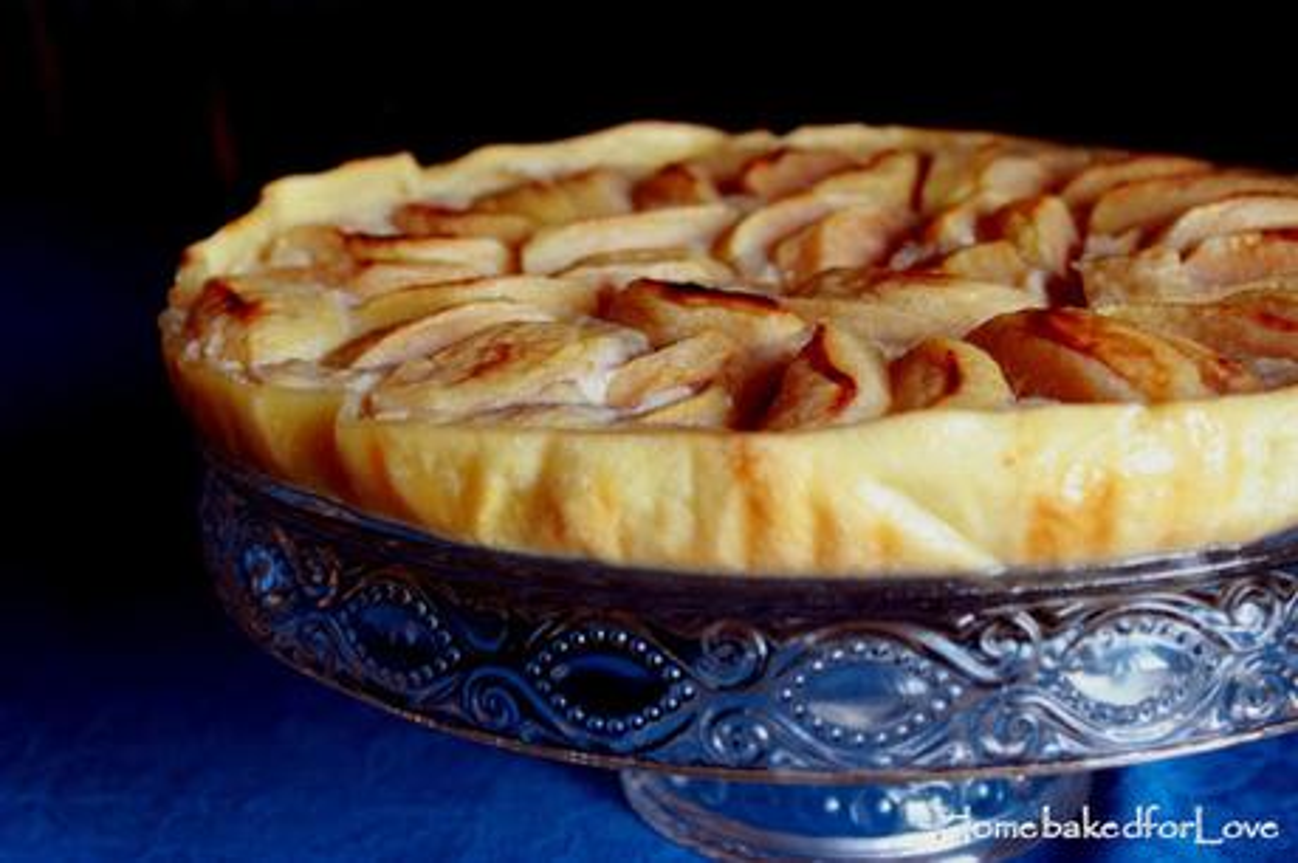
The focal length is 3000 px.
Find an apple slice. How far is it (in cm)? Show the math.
Position in the image: (506, 370)
Edge pixels: (365, 401), (644, 345)
Apparent size = sqrt((644 - 365)^2 + (401 - 345)^2) = 285 px
Physical size: about 6.0 cm
Depth = focal length * physical size / apparent size = 3000 * 6.0 / 285 = 63.2 cm
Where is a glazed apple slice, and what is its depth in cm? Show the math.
Position in the image: (1101, 359)
Edge pixels: (969, 339), (1257, 382)
Apparent size = sqrt((1257 - 969)^2 + (382 - 339)^2) = 291 px
Physical size: about 5.8 cm
Depth = focal length * physical size / apparent size = 3000 * 5.8 / 291 = 59.8 cm
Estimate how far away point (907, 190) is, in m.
0.816
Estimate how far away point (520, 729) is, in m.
0.589
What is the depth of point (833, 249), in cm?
73.8
